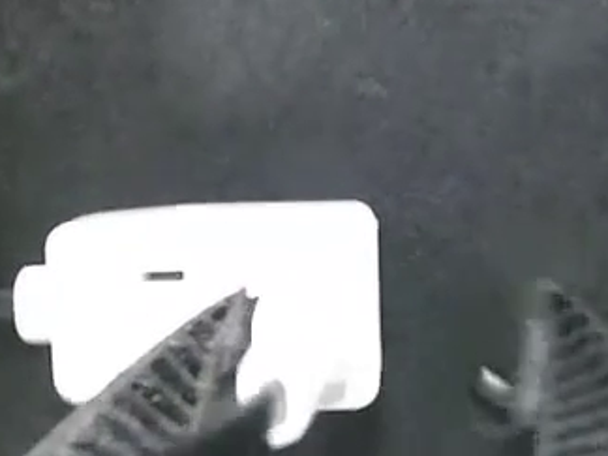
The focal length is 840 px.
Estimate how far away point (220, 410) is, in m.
0.105
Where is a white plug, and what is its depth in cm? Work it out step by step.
Location: (121, 278)
Endpoints: (18, 329), (380, 322)
Size in pixels = √((380 - 18)² + (329 - 322)²) = 362 px
Physical size ≈ 6.1 cm
Depth = focal length × physical size / size in pixels = 840 × 6.1 / 362 = 14.2 cm
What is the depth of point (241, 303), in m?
0.126
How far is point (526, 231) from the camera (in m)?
0.141
